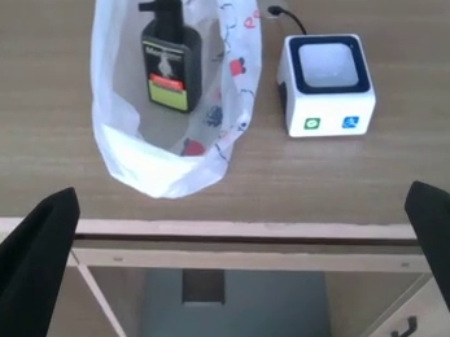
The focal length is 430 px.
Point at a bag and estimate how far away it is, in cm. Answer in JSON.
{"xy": [162, 158], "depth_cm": 37.6}
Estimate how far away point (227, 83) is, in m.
0.482
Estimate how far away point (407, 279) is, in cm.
66.5
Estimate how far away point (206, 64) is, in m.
0.566
